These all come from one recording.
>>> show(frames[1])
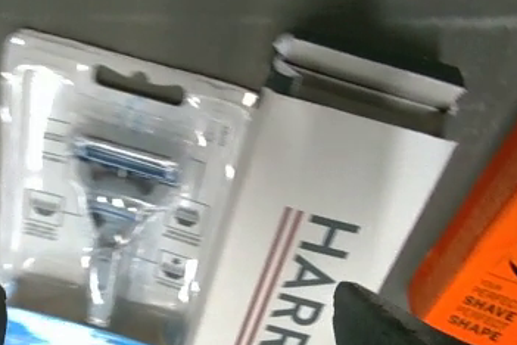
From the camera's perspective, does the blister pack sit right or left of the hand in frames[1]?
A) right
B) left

B

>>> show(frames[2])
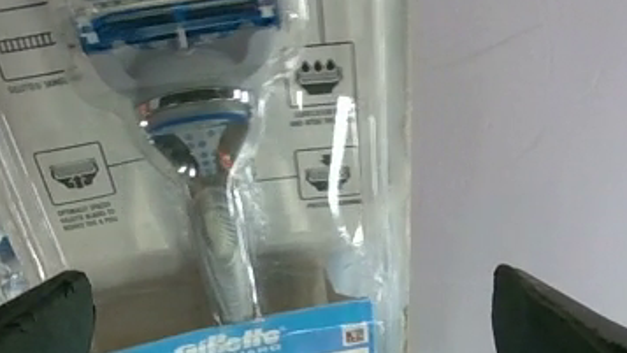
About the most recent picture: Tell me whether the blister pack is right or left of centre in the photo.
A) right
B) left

B

